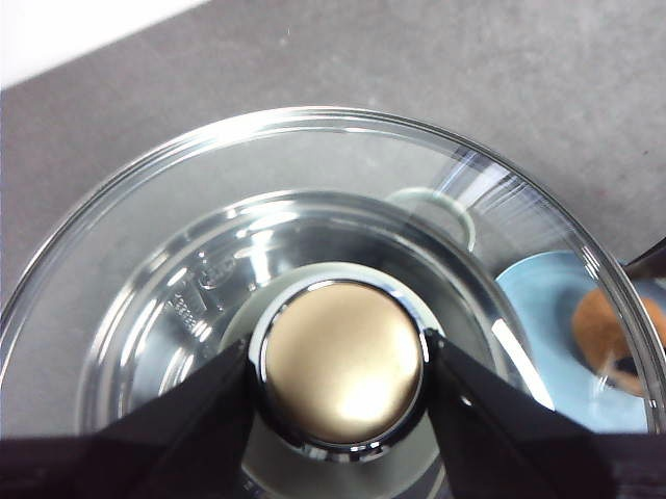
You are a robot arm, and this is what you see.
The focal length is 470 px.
Input: Which is the far one, the chrome-topped knob at pixel (x=343, y=364) or the plate at pixel (x=542, y=313)?
Output: The plate
Input: Quick one: depth of the point at (x=581, y=337)?
Output: Roughly 0.394 m
Input: depth check: the point at (x=509, y=143) vs the point at (x=493, y=272), which is farther
Output: The point at (x=509, y=143)
Input: How far is the chrome-topped knob at pixel (x=343, y=364) located from the plate at pixel (x=542, y=313)?
Output: Roughly 0.365 m
